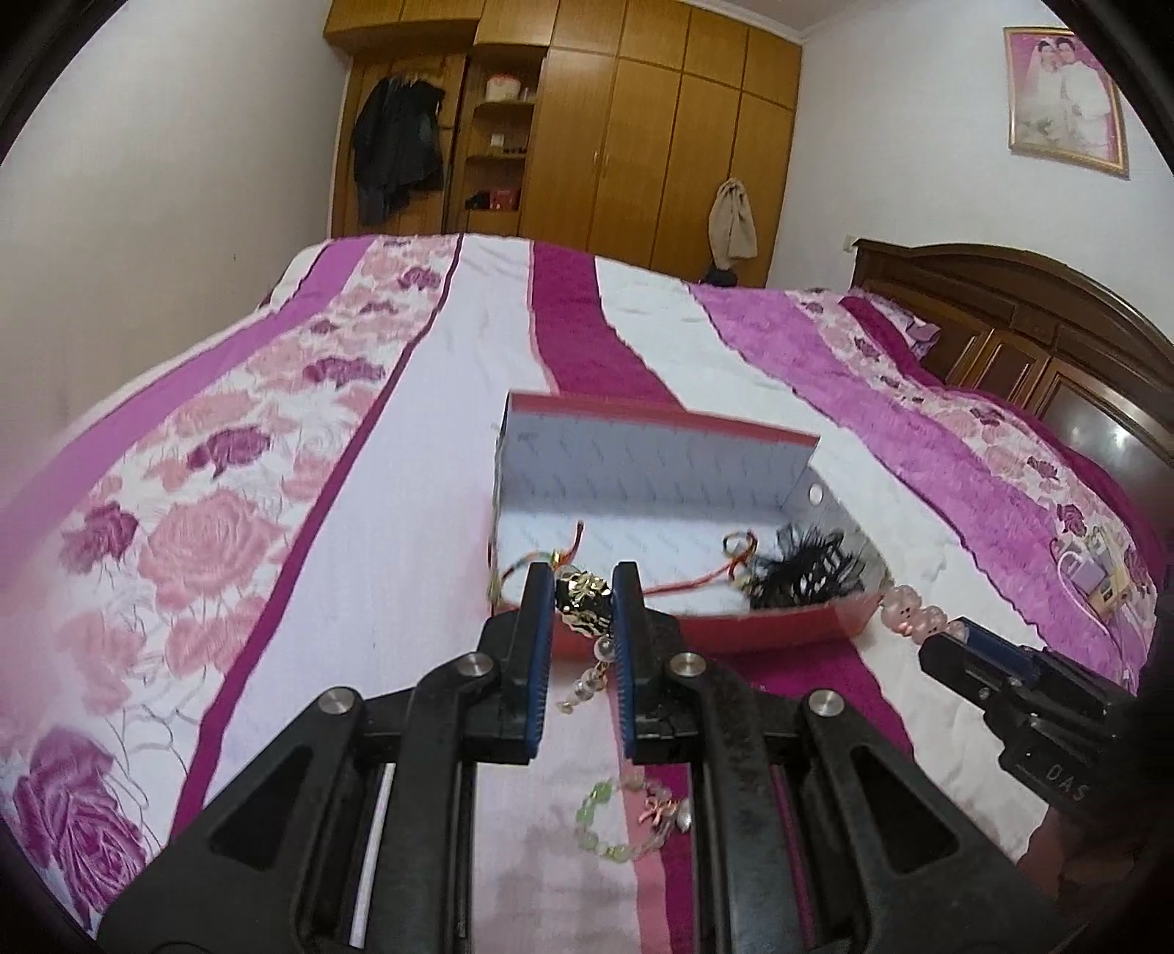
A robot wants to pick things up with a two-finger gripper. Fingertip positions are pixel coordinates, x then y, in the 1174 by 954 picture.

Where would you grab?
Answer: [[470, 588], [515, 590]]

